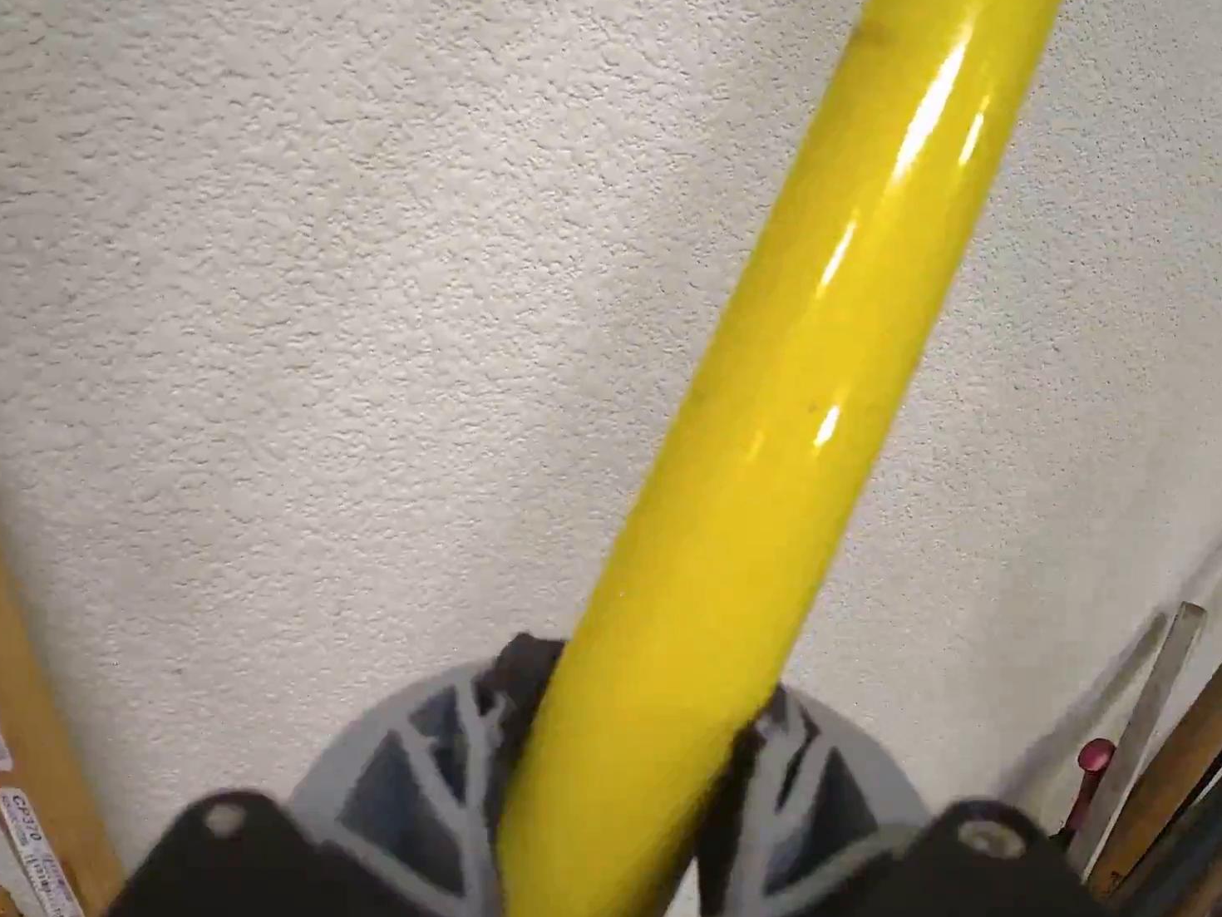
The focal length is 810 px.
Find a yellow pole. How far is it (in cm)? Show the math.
Pixel: (691, 623)
Opposite edges: (736, 290), (912, 370)
Apparent size = sqrt((912 - 736)**2 + (370 - 290)**2) = 193 px
Physical size ~ 2.7 cm
Depth = focal length * physical size / apparent size = 810 * 2.7 / 193 = 11.3 cm
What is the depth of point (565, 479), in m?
0.313
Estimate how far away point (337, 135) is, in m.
0.230
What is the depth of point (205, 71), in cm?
20.9
